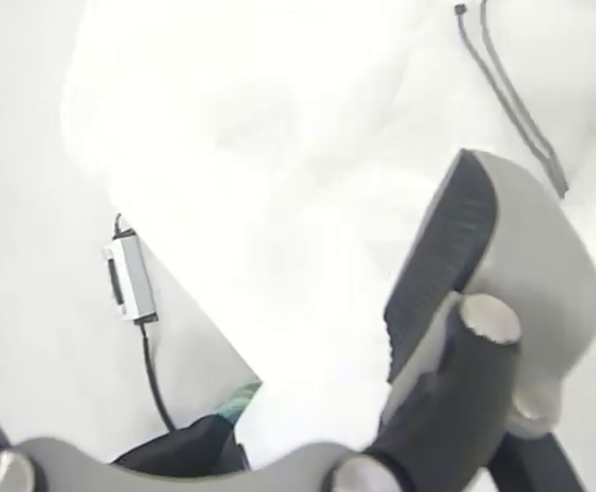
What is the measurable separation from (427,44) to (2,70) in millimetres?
2147

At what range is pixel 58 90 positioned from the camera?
1566 millimetres

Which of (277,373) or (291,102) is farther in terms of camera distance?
(277,373)

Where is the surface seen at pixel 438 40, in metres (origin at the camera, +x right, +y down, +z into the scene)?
(0.065, -0.099, 0.235)

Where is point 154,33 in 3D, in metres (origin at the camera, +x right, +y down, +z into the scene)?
(-0.109, -0.163, 0.336)

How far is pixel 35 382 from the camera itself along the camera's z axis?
201.2cm

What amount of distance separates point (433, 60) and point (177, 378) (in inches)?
53.80

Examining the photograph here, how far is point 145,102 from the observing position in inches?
13.95

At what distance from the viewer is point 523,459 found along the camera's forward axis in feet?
0.289

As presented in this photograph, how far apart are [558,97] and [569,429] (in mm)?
136

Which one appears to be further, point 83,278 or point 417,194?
point 83,278

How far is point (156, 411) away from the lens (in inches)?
60.58

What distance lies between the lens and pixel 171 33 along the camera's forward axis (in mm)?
325

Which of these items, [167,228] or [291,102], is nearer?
[291,102]

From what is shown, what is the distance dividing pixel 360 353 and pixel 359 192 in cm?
8.8

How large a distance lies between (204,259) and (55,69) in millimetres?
1604

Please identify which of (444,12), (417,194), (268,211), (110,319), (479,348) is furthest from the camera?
(110,319)

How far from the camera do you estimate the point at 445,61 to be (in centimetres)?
23.6

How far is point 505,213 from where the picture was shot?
93 millimetres

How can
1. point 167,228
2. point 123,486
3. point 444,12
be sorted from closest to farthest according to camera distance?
1. point 123,486
2. point 444,12
3. point 167,228

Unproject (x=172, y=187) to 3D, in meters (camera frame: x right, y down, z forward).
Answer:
(-0.095, -0.045, 0.354)

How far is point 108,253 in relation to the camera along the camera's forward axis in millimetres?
1427

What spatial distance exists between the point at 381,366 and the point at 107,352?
1.555 m
